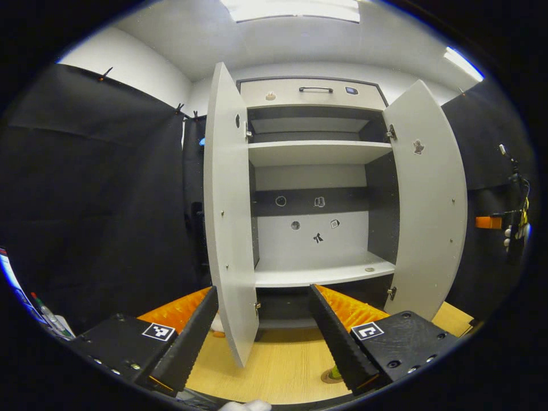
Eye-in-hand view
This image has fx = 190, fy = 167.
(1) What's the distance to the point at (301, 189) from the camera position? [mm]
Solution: Depth: 743 millimeters.
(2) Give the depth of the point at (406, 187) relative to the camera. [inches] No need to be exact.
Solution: That's 17 inches.
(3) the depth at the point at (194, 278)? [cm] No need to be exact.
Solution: Maybe 107 centimeters.
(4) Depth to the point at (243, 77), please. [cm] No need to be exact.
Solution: Maybe 146 centimeters.
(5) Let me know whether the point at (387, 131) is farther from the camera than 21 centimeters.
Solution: Yes
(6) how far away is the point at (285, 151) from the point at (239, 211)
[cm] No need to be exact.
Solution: It's about 28 centimeters.
